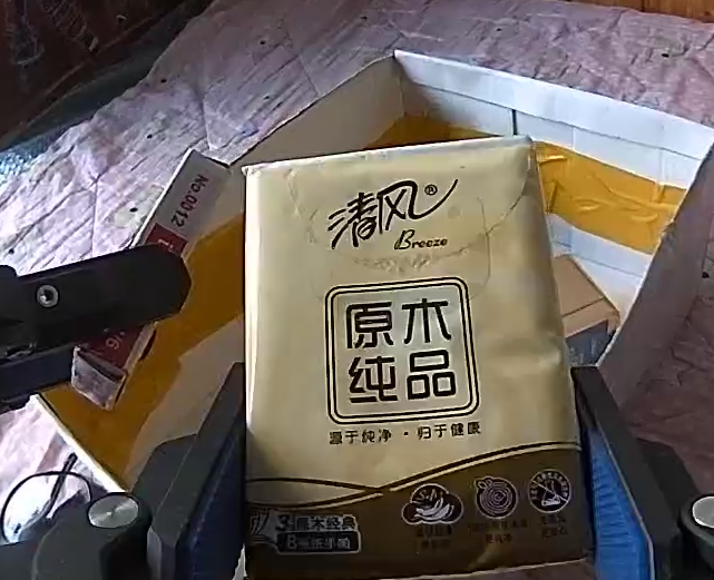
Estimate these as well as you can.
Question: Point to the tissue pack.
Answer: (410, 340)

Question: distance camera pixel (478, 464)
Reply in plain English.
Answer: It's roughly 9.8 cm from the lens.

Question: How much distance lies between pixel (311, 112) and pixel (275, 227), point to point? Reply in plain English.
Answer: About 29.2 cm.

